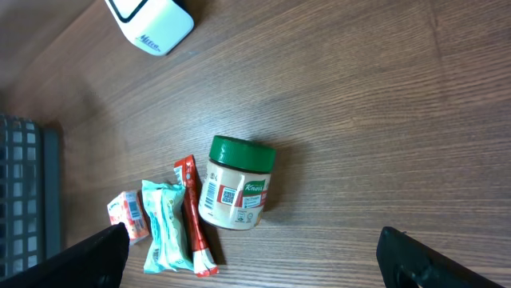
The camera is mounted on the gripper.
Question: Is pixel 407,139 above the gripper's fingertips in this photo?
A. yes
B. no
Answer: A. yes

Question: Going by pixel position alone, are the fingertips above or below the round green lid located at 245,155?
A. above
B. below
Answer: B. below

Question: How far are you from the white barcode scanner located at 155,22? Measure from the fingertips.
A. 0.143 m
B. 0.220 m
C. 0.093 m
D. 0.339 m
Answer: D. 0.339 m

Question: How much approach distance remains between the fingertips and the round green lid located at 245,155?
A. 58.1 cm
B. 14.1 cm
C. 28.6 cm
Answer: B. 14.1 cm

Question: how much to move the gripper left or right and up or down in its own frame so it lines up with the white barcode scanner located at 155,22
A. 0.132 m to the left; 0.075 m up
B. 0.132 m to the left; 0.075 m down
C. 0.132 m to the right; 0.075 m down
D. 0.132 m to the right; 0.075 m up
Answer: A. 0.132 m to the left; 0.075 m up

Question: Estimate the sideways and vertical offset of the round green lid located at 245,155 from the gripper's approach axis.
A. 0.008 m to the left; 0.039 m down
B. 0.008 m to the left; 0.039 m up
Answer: A. 0.008 m to the left; 0.039 m down

